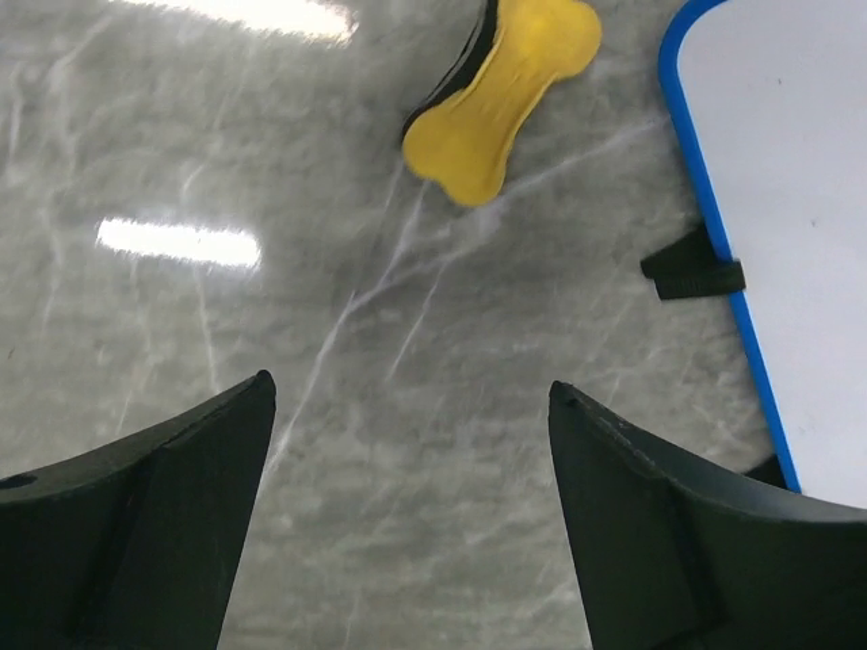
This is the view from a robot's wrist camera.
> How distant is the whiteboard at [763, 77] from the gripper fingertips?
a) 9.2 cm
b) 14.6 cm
b
